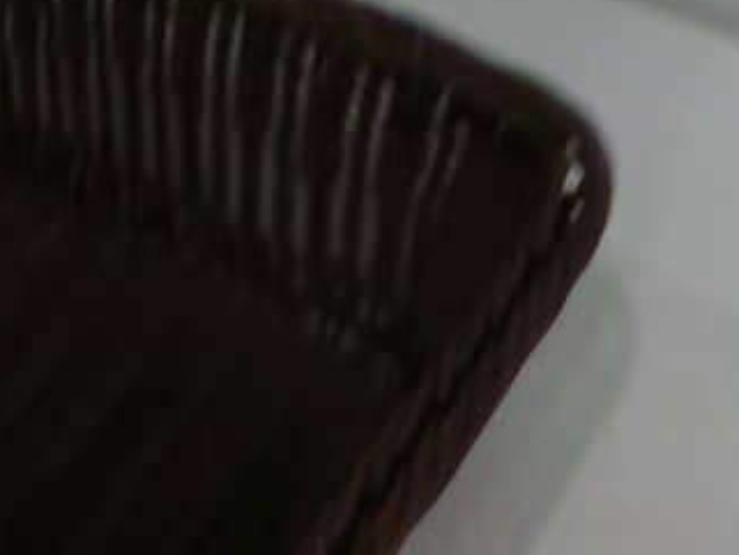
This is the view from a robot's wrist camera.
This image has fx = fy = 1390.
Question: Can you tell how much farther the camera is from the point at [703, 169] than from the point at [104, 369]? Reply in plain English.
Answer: The front-to-back separation from the point at [104, 369] back to the point at [703, 169] is 2.8 in.

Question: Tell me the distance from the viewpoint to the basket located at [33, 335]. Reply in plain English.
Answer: Looking through the camera, the basket located at [33, 335] is about 15.2 in away.

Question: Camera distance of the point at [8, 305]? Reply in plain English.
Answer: The estimated depth of the point at [8, 305] from the camera is 15.5 in.

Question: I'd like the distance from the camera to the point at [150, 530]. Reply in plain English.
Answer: The camera is separated from the point at [150, 530] by 13.9 in.

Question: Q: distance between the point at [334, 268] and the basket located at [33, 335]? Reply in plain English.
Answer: The 3D distance between the point at [334, 268] and the basket located at [33, 335] comes to 3.4 in.

